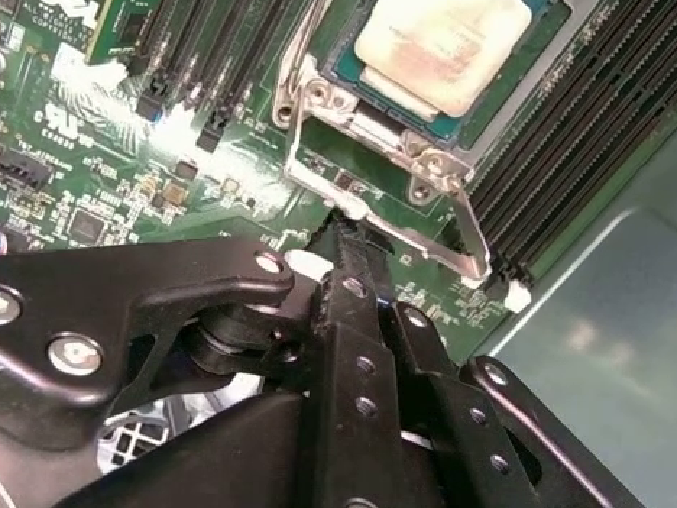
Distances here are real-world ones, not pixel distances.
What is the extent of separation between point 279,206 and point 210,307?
0.109m

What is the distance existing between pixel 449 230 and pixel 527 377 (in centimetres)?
6.2

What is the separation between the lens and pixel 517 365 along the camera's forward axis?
22.3 centimetres

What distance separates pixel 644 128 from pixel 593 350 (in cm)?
7.7

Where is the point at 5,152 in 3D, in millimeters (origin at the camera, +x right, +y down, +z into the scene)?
(-116, -35, 195)

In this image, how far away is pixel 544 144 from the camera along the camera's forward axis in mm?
202

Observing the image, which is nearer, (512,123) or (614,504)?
(614,504)

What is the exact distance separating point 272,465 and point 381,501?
15 millimetres

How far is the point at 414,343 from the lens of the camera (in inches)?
4.78

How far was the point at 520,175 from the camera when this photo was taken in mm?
207

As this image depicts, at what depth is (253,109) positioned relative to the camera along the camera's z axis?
193 mm

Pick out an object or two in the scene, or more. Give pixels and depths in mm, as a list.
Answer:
- cpu cover (378, 135): 194 mm
- thin locking lever (436, 251): 213 mm

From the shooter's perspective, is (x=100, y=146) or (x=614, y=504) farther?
(x=100, y=146)

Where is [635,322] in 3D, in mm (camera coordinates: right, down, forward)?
(93, 22, 184)

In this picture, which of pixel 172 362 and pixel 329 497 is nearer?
pixel 329 497

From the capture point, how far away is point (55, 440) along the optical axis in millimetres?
64

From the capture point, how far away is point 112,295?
0.265 ft

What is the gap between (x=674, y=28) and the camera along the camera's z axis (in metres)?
0.187
